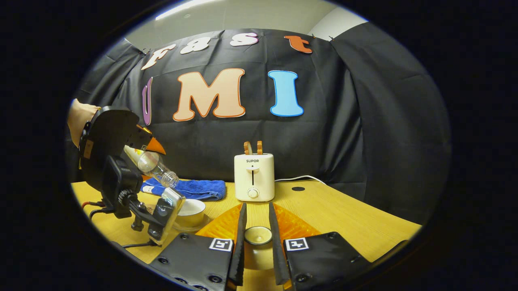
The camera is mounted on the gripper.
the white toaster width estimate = 5.0 in
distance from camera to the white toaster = 15.2 in
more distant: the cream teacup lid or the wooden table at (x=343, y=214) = The wooden table
